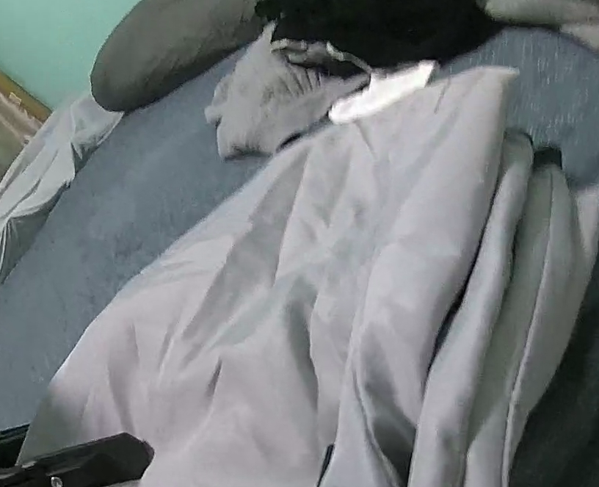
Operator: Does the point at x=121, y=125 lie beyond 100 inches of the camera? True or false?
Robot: false
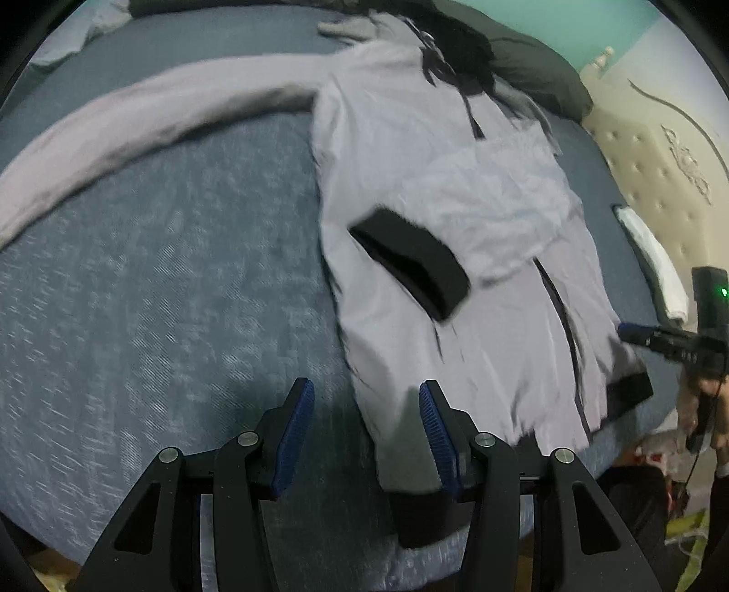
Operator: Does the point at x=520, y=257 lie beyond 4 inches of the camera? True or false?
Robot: true
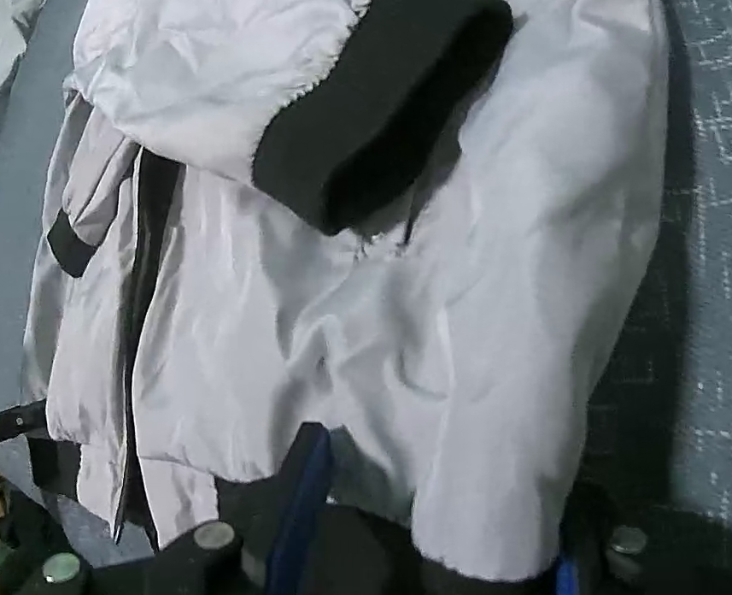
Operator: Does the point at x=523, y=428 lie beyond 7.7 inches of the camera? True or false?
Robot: false
